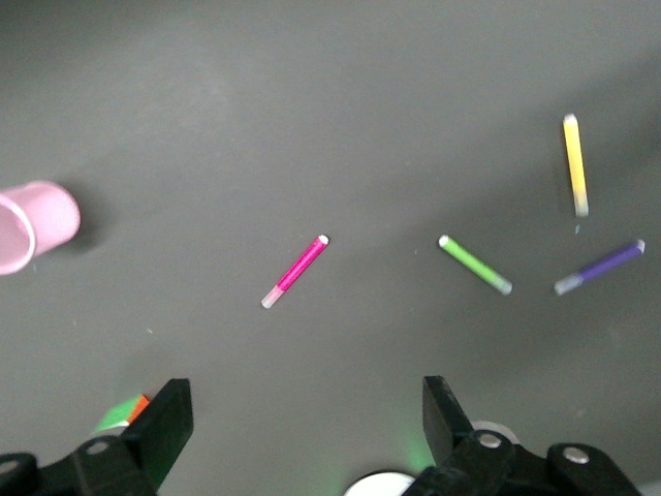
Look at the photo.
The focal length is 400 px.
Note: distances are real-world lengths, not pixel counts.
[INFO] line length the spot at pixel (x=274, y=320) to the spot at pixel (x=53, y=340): 326 mm
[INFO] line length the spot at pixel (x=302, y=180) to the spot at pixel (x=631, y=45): 436 mm
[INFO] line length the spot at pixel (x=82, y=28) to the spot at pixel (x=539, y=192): 602 mm
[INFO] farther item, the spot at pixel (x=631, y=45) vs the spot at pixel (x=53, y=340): the spot at pixel (x=53, y=340)
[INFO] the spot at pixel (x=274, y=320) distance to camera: 585 mm
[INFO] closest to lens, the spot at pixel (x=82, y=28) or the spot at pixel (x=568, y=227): the spot at pixel (x=82, y=28)
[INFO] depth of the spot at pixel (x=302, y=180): 523 mm
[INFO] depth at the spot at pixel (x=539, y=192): 539 mm
